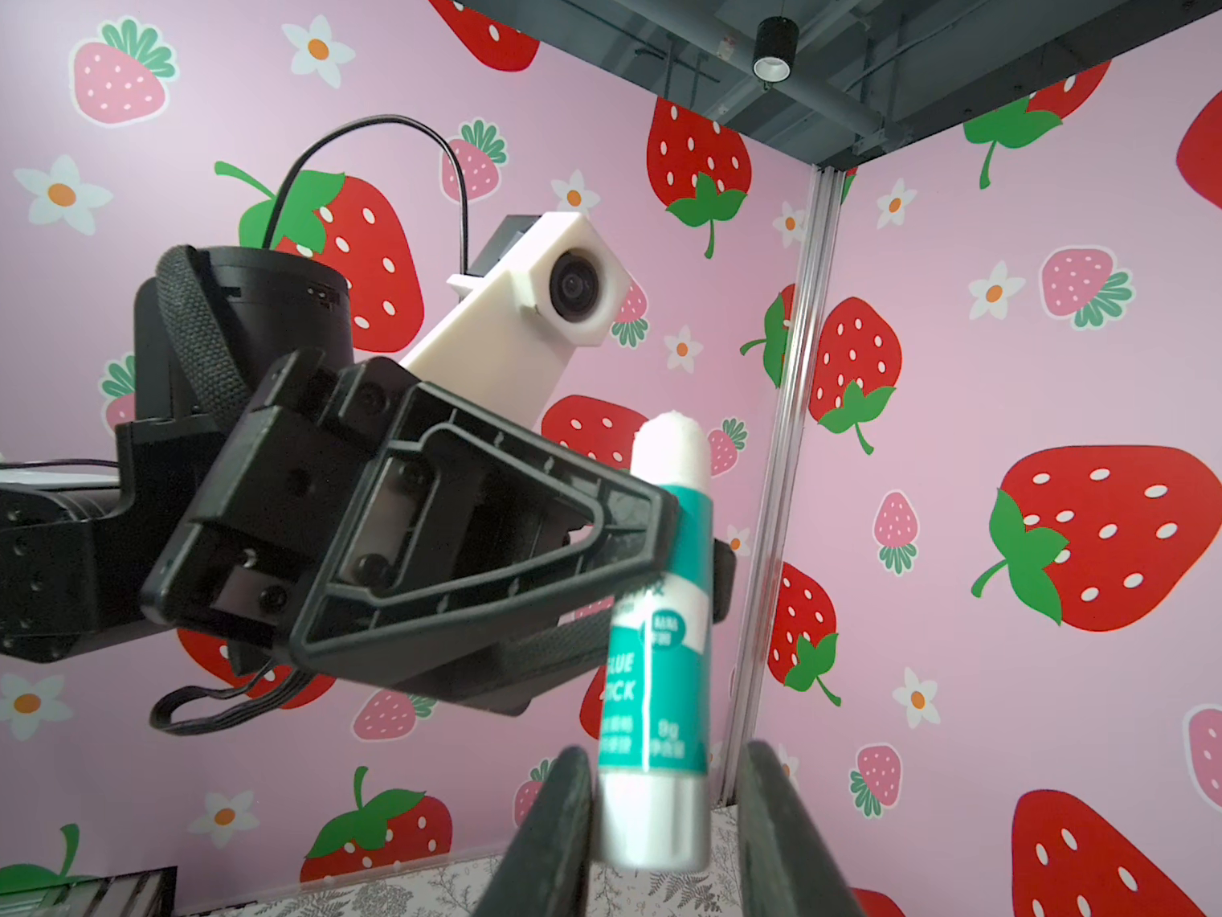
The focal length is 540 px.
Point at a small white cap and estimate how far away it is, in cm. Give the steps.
Location: (651, 809)
Edge pixels: (598, 818), (708, 824)
Size in pixels = sqrt((708 - 598)^2 + (824 - 818)^2) = 110 px
Actual size ≈ 1.8 cm
Distance = focal length * actual size / size in pixels = 540 * 1.8 / 110 = 8.8 cm
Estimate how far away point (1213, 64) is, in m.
0.47
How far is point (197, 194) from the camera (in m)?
0.54
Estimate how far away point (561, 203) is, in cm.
69.6
